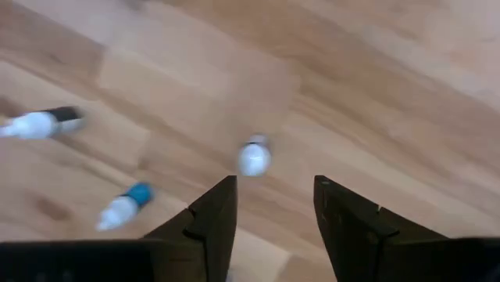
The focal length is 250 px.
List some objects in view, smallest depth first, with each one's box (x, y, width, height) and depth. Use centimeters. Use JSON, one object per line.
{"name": "small white bottle", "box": [238, 135, 33, 41], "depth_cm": 14.9}
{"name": "small white bottle", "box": [0, 107, 84, 32], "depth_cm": 16.7}
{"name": "small white bottle", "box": [96, 183, 57, 48], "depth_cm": 17.5}

